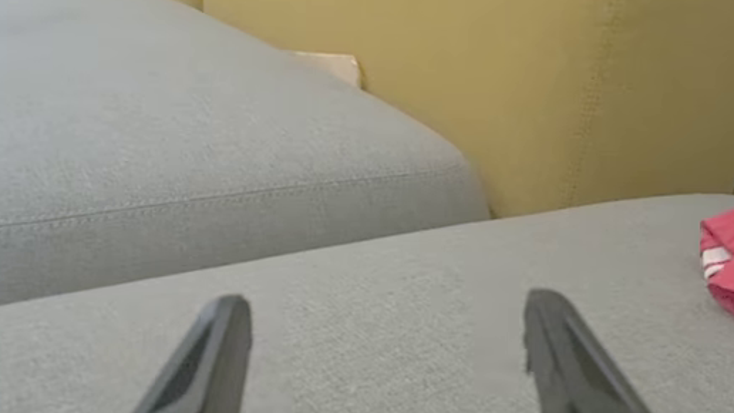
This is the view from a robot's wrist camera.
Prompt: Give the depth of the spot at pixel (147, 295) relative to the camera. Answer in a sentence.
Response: Its depth is about 32.8 cm.

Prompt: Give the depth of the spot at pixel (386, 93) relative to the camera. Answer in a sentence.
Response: Its depth is about 92.3 cm.

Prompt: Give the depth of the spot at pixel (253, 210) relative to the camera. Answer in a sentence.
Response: Its depth is about 56.1 cm.

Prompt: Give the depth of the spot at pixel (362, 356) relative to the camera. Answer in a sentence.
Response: Its depth is about 27.7 cm.

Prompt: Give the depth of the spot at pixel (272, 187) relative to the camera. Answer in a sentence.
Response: Its depth is about 57.5 cm.

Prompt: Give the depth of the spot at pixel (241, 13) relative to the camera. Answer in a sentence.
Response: Its depth is about 134.7 cm.

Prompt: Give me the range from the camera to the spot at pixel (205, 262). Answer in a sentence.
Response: I'd say 53.6 cm.

